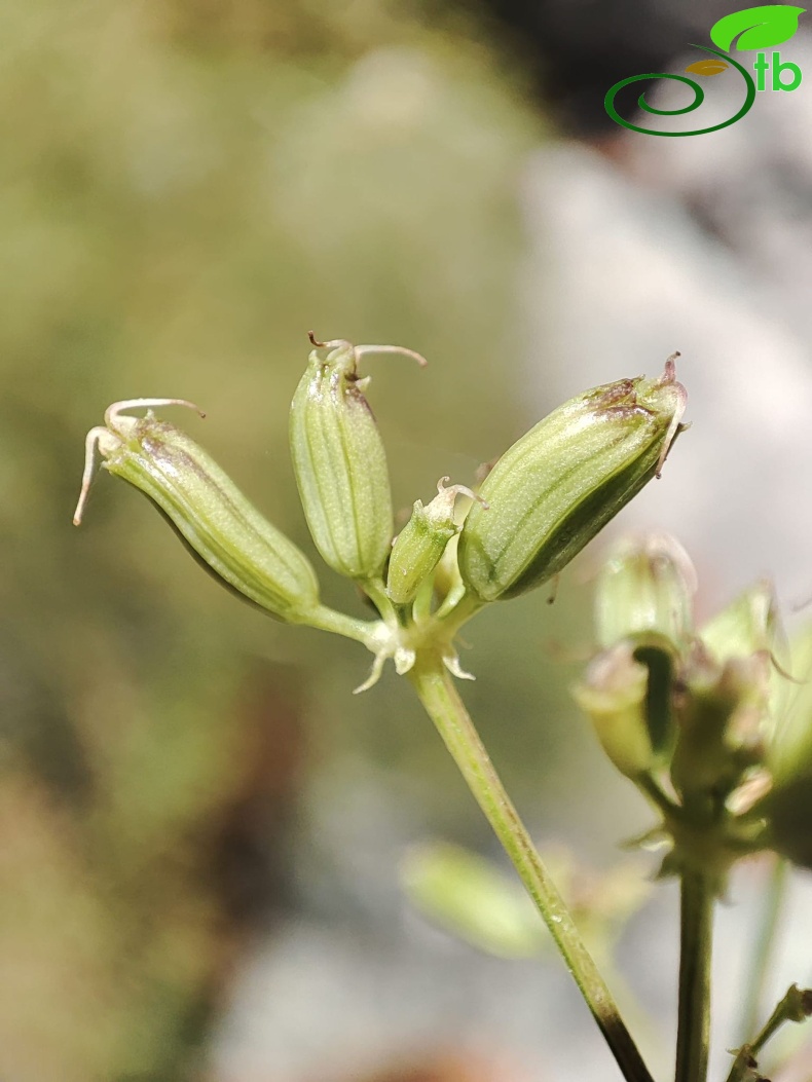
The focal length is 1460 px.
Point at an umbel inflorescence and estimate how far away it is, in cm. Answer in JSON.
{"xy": [360, 502], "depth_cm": 3.6}
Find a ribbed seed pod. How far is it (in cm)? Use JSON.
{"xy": [342, 462], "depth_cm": 3.6}
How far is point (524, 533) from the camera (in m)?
0.04
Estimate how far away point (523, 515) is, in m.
0.04
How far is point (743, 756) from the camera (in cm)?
3.5
